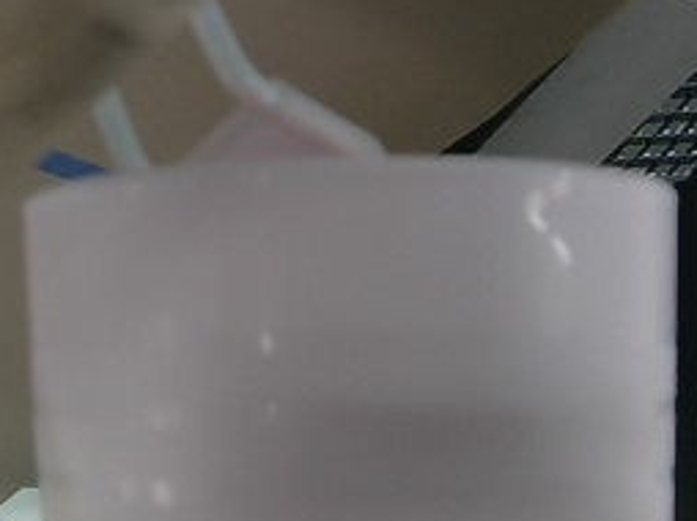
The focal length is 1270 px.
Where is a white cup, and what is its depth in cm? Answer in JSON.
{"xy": [355, 396], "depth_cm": 9.9}
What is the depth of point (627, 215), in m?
0.11
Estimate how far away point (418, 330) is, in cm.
10.0
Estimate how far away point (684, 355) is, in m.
0.46
